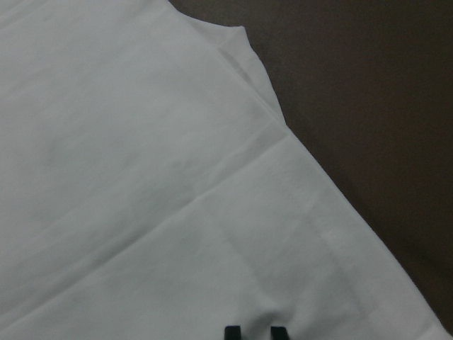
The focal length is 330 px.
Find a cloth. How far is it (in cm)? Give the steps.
Position in the image: (167, 212)
Edge pixels: (225, 27), (225, 325)
Apparent span = 325 - 27 = 298 px
Physical span ≈ 18.0 cm
Depth = focal length · physical span / apparent span = 330 · 18.0 / 298 = 19.9 cm
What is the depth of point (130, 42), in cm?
23.5
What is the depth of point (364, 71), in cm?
18.6
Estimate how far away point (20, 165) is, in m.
0.227
